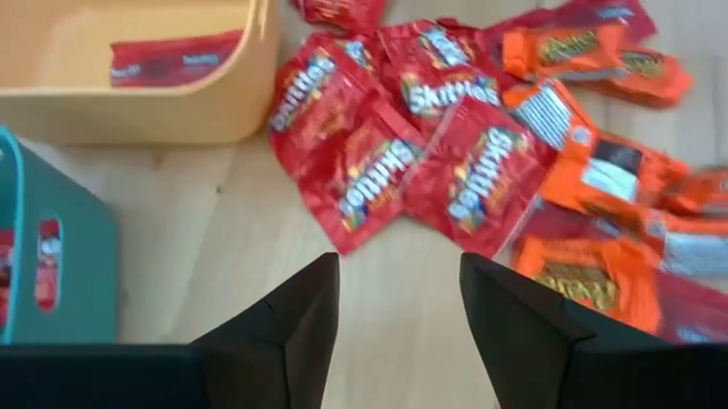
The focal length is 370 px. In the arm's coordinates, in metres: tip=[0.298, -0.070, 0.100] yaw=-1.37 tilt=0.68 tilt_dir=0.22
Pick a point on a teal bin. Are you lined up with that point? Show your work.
Teal bin: pixel (43, 197)
Where the gripper would land if lowered vertically: (388, 304)
Offset right in the image ≈ -0.165 m
Offset up in the image ≈ 0.044 m
Image right, in the arm's axes = (cos(yaw), sin(yaw)) = (cos(-1.37), sin(-1.37)) = (0.199, -0.980)
Image up, in the arm's axes = (-sin(yaw), cos(yaw)) = (0.980, 0.199)
Move = offset right × image right + offset up × image up = -0.165 × (0.199, -0.980) + 0.044 × (0.980, 0.199) = (0.010, 0.170) m
Target = tip + move = (0.298, -0.070) + (0.010, 0.170) = (0.308, 0.100) m
Distance to move = √(0.010² + 0.170²) = 0.170 m
Lined up (within 0.02 m)? 0.170 ≥ 0.02, so no
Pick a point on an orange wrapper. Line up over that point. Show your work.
Orange wrapper: pixel (600, 272)
Where the gripper would land if lowered vertically: (388, 304)
Offset right in the image ≈ 0.112 m
Offset up in the image ≈ 0.015 m
Image right, in the arm's axes = (cos(yaw), sin(yaw)) = (cos(-1.37), sin(-1.37)) = (0.199, -0.980)
Image up, in the arm's axes = (-sin(yaw), cos(yaw)) = (0.980, 0.199)
Move = offset right × image right + offset up × image up = 0.112 × (0.199, -0.980) + 0.015 × (0.980, 0.199) = (0.037, -0.107) m
Target = tip + move = (0.298, -0.070) + (0.037, -0.107) = (0.335, -0.177) m
Distance to move = √(0.037² + (-0.107)²) = 0.113 m
Already lined up (within 0.02 m)? 0.113 ≥ 0.02, so no
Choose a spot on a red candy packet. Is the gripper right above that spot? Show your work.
Red candy packet: pixel (476, 180)
Where the gripper would land if lowered vertically: (388, 304)
Offset right in the image ≈ 0.050 m
Offset up in the image ≈ 0.066 m
Image right, in the arm's axes = (cos(yaw), sin(yaw)) = (cos(-1.37), sin(-1.37)) = (0.199, -0.980)
Image up, in the arm's axes = (-sin(yaw), cos(yaw)) = (0.980, 0.199)
Move = offset right × image right + offset up × image up = 0.050 × (0.199, -0.980) + 0.066 × (0.980, 0.199) = (0.075, -0.036) m
Target = tip + move = (0.298, -0.070) + (0.075, -0.036) = (0.373, -0.106) m
Distance to move = √(0.075² + (-0.036)²) = 0.083 m
Lined up (within 0.02 m)? 0.083 ≥ 0.02, so no
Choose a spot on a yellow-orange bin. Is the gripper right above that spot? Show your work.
Yellow-orange bin: pixel (64, 107)
Where the gripper would land if lowered vertically: (388, 304)
Offset right in the image ≈ -0.168 m
Offset up in the image ≈ 0.093 m
Image right, in the arm's axes = (cos(yaw), sin(yaw)) = (cos(-1.37), sin(-1.37)) = (0.199, -0.980)
Image up, in the arm's axes = (-sin(yaw), cos(yaw)) = (0.980, 0.199)
Move = offset right × image right + offset up × image up = -0.168 × (0.199, -0.980) + 0.093 × (0.980, 0.199) = (0.058, 0.183) m
Target = tip + move = (0.298, -0.070) + (0.058, 0.183) = (0.356, 0.113) m
Distance to move = √(0.058² + 0.183²) = 0.192 m
Lined up (within 0.02 m)? 0.192 ≥ 0.02, so no
